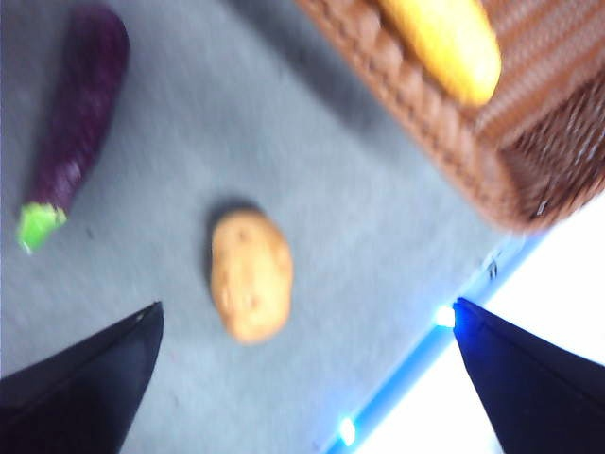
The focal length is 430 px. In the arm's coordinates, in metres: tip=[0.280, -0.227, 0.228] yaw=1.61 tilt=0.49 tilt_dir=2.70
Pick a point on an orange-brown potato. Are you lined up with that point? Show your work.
Orange-brown potato: pixel (250, 273)
Where the gripper would land: (252, 285)
Offset right in the picture ~ -0.001 m
Offset up in the picture ~ 0.008 m
Picture right, in the arm's axes = (cos(yaw), sin(yaw)) = (cos(1.61), sin(1.61)) = (-0.039, 0.999)
Picture up, in the arm's axes = (-sin(yaw), cos(yaw)) = (-0.999, -0.039)
Move = offset right * picture right + offset up * picture up = -0.001 * (-0.039, 0.999) + 0.008 * (-0.999, -0.039) = (-0.008, -0.001) m
New position = tip + move = (0.280, -0.227) + (-0.008, -0.001) = (0.272, -0.228) m
Length of the move = sqrt((-0.008)**2 + (-0.001)**2) = 0.008 m
Lined up (within 0.02 m)? 0.008 < 0.02, so yes
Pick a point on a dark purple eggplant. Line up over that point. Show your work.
Dark purple eggplant: pixel (74, 114)
Where the gripper would land: (252, 285)
Offset right in the picture ~ -0.116 m
Offset up in the picture ~ 0.114 m
Picture right, in the arm's axes = (cos(yaw), sin(yaw)) = (cos(1.61), sin(1.61)) = (-0.039, 0.999)
Picture up, in the arm's axes = (-sin(yaw), cos(yaw)) = (-0.999, -0.039)
Move = offset right * picture right + offset up * picture up = -0.116 * (-0.039, 0.999) + 0.114 * (-0.999, -0.039) = (-0.109, -0.120) m
New position = tip + move = (0.280, -0.227) + (-0.109, -0.120) = (0.171, -0.347) m
Length of the move = sqrt((-0.109)**2 + (-0.120)**2) = 0.162 m
Lined up before moving (within 0.02 m)? 0.162 >= 0.02, so no
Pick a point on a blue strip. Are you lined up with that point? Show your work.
Blue strip: pixel (415, 377)
Where the gripper would land: (252, 285)
Offset right in the picture ~ 0.153 m
Offset up in the picture ~ -0.088 m
Picture right, in the arm's axes = (cos(yaw), sin(yaw)) = (cos(1.61), sin(1.61)) = (-0.039, 0.999)
Picture up, in the arm's axes = (-sin(yaw), cos(yaw)) = (-0.999, -0.039)
Move = offset right * picture right + offset up * picture up = 0.153 * (-0.039, 0.999) + (-0.088) * (-0.999, -0.039) = (0.082, 0.156) m
New position = tip + move = (0.280, -0.227) + (0.082, 0.156) = (0.362, -0.071) m
Length of the move = sqrt(0.082**2 + 0.156**2) = 0.176 m
Lined up (within 0.02 m)? 0.176 >= 0.02, so no
